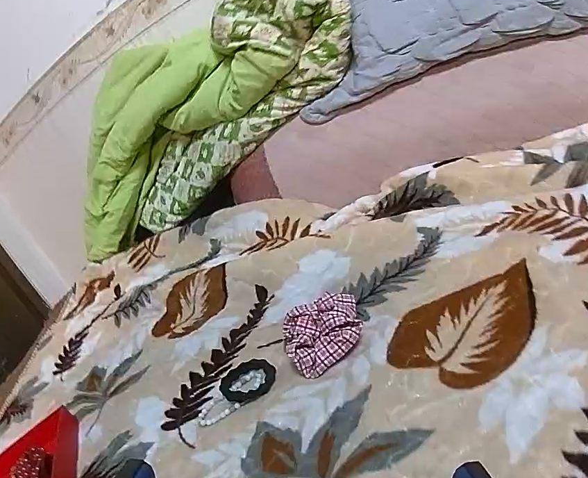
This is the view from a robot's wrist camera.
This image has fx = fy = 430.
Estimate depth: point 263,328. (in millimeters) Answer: Close to 477 millimeters.
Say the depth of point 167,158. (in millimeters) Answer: Somewhere near 813 millimeters.
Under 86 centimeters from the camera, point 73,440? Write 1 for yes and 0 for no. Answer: 1
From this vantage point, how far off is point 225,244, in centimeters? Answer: It's 68.4 centimeters away.
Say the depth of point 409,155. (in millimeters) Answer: Close to 612 millimeters.
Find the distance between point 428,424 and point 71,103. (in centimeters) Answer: roughly 110.9 centimeters
